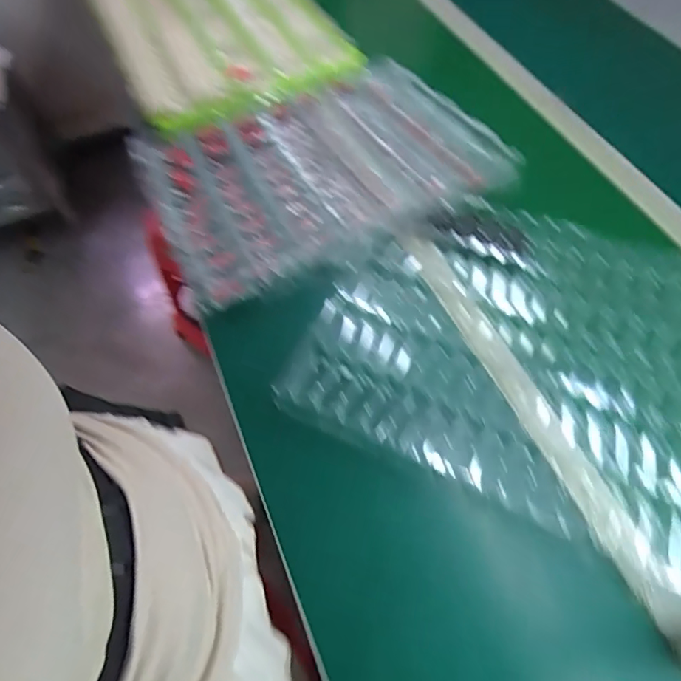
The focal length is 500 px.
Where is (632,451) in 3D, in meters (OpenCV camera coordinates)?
(0.320, 0.122, 0.549)

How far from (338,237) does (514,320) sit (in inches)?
10.10

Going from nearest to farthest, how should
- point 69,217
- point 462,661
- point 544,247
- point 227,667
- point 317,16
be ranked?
1. point 227,667
2. point 462,661
3. point 544,247
4. point 317,16
5. point 69,217

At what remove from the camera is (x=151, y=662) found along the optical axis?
12.59 inches

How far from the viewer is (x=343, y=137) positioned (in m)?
0.79

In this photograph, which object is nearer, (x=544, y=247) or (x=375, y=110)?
(x=544, y=247)

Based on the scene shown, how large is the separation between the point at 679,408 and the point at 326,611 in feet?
1.58

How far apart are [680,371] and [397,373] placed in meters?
0.32

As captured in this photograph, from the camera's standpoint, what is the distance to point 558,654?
1.814 ft

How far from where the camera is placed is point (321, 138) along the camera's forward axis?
0.77 metres

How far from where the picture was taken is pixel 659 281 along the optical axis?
0.64 meters

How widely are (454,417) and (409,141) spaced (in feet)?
1.46

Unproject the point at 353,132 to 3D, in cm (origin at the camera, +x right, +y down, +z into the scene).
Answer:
(2.0, -32.7, 78.7)

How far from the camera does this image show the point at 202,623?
0.36 m

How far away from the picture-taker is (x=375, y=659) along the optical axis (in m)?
0.61

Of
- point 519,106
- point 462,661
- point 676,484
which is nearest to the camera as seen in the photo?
point 676,484

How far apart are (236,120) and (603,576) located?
2.693ft

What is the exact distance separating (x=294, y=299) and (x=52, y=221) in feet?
4.59

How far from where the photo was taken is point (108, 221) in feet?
6.73

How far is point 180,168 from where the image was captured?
0.79m

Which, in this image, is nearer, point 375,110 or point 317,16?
point 375,110

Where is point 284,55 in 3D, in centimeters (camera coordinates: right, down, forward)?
(-9.9, -50.4, 88.6)

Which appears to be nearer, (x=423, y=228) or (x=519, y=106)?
(x=423, y=228)
